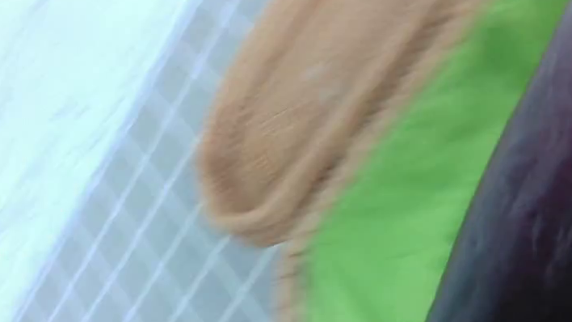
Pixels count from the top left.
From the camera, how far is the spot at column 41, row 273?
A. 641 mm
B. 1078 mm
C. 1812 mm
A
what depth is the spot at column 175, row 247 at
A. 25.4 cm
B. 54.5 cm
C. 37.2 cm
B
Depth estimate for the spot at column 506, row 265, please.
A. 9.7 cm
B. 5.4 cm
A
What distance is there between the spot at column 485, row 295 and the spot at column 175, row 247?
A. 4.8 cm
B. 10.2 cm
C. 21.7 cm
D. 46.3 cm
D
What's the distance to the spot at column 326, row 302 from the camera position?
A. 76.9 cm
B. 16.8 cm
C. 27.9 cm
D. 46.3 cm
C
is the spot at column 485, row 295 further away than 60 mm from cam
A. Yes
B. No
A
